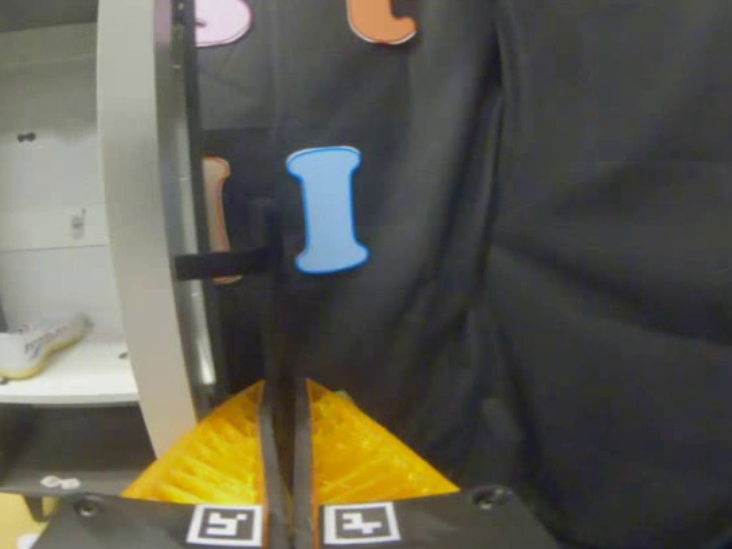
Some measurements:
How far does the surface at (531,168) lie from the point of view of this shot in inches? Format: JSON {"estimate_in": 38.1}
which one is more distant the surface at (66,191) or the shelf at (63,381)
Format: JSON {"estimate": "surface at (66,191)"}
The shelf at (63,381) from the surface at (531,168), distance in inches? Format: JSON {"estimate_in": 40.3}
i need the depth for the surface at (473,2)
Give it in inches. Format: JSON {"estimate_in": 36.0}
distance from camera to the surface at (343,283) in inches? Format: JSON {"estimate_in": 43.3}
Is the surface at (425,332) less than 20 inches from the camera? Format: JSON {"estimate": false}
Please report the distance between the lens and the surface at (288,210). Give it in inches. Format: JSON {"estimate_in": 39.5}
